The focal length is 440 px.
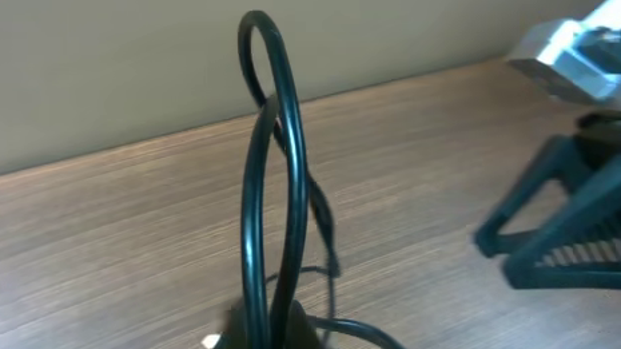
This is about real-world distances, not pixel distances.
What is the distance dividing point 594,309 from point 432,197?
7.95 inches

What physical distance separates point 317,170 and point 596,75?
0.347 meters

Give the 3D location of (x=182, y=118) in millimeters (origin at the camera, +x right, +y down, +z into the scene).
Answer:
(-160, -70, 526)

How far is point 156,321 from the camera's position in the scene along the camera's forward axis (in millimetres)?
401

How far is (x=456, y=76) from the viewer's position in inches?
26.23

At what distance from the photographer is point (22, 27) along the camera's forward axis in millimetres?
348

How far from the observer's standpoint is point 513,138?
2.010 ft

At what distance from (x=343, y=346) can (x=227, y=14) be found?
34.8 cm

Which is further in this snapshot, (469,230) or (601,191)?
(469,230)

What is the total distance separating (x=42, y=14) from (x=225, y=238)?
0.890 ft

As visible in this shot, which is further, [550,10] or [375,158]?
[550,10]

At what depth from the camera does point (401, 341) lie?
43.2 centimetres

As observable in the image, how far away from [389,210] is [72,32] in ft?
1.238

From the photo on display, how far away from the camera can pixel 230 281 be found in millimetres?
436

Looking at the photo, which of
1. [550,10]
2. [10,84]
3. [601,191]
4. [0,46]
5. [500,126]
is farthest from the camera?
[550,10]

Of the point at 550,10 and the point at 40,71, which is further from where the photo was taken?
the point at 550,10

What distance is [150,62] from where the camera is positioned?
437 mm

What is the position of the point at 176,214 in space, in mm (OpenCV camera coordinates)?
(-147, 44, 466)

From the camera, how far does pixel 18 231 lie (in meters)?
0.424

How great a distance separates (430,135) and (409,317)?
250mm

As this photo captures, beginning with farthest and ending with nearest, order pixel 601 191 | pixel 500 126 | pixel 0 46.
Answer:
pixel 500 126, pixel 0 46, pixel 601 191

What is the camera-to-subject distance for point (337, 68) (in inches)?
22.78

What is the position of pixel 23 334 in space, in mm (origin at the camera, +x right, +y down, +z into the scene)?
(-262, 147, 374)
